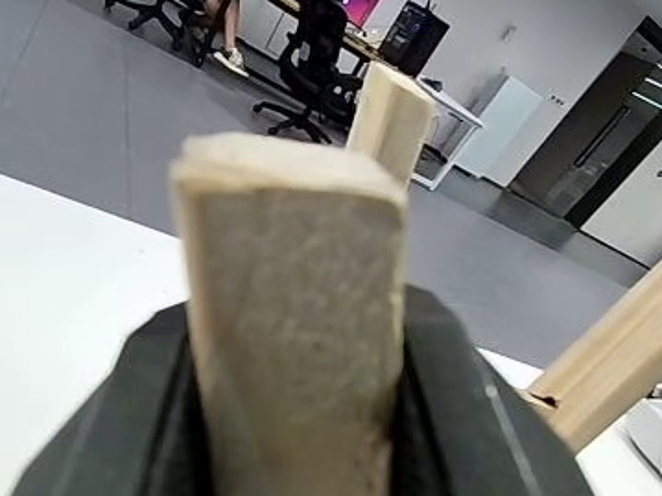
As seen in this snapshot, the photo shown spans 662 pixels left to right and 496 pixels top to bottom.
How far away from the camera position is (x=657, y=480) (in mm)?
701

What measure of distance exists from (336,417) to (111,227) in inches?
17.28

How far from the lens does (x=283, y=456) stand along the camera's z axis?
0.068m

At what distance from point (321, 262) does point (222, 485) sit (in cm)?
3.3

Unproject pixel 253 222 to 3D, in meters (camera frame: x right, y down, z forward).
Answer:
(-0.008, -0.003, 0.060)

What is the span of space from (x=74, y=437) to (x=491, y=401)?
0.045 m

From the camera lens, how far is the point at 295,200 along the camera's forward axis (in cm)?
6.0

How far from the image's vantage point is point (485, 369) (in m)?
0.067

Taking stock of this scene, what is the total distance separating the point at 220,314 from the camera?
0.062 metres

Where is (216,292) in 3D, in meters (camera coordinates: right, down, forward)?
(-0.013, 0.005, 0.061)

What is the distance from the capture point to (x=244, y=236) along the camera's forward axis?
0.198ft

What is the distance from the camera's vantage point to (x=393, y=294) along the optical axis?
2.54 inches

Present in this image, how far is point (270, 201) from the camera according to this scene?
60 millimetres

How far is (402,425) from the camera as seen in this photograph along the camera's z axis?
6.6 centimetres

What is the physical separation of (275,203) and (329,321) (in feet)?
0.049

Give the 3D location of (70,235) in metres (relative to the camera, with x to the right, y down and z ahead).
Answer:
(-0.203, -0.011, 0.418)
